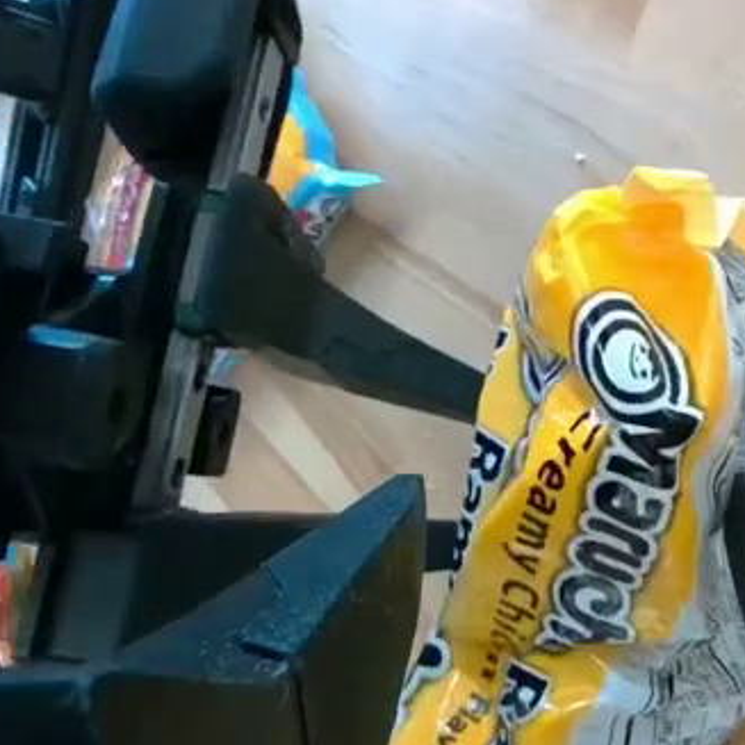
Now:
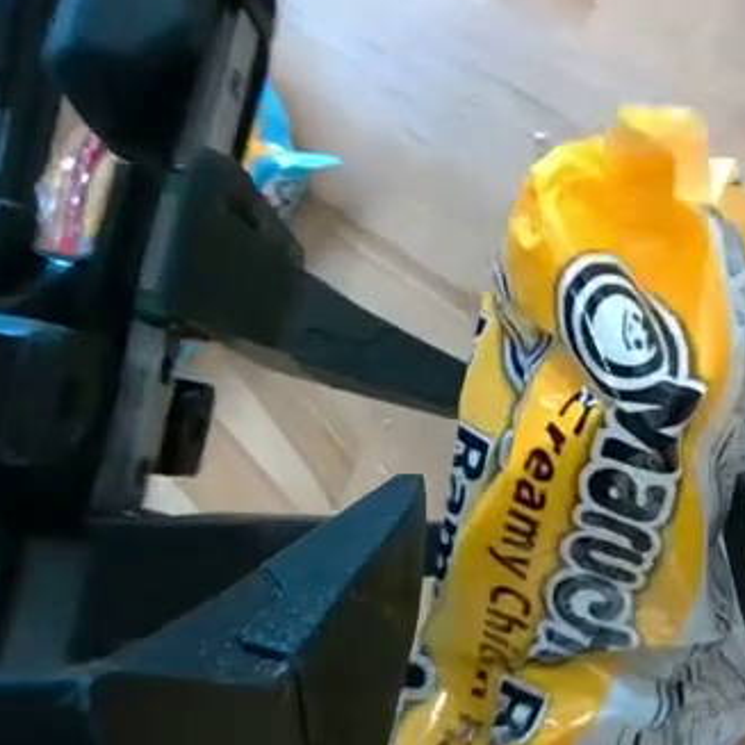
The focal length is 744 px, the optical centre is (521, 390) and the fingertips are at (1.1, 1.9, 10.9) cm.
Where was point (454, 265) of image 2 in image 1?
[490, 280]
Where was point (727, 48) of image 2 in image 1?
out of view
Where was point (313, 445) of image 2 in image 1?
[344, 446]
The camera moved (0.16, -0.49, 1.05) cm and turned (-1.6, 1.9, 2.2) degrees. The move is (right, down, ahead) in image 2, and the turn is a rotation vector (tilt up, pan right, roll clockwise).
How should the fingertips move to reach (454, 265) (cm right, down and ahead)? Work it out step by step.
In image 1: (490, 280)
Lens distortion: small
Without the rotation = (490, 280) rotated by (1.6, -1.9, -2.2) degrees = (460, 260)
Disparity in x = 460 − 454 = 6 px, too small to triangulate
Depth ≈ 22.2 cm
Right of the camera = (x − centre x) × depth ÷ focal length = (454 − 521) × 22.2 ÷ 744 = -2.0 cm
Down from the camera = (y − centre y) × depth ÷ focal length = (265 − 390) × 22.2 ÷ 744 = -3.7 cm
From the fingertips = (right, down, depth) − fingertips = (-2.0, -3.7, 22.2) − (1.1, 1.9, 10.9) = (-3.1, -5.6, 11.3) cm
Between the fingers? no
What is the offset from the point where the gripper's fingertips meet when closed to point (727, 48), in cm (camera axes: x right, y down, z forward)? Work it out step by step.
In image 1: out of view, so can't triangulate
Depth ≈ 17.1 cm
Right of the camera = (x − centre x) × depth ÷ focal length = (727 − 521) × 17.1 ÷ 744 = 4.7 cm
Down from the camera = (y − centre y) × depth ÷ focal length = (48 − 390) × 17.1 ÷ 744 = -7.9 cm
From the fingertips = (right, down, depth) − fingertips = (4.7, -7.9, 17.1) − (1.1, 1.9, 10.9) = (3.6, -9.8, 6.2) cm
Between the fingers? no
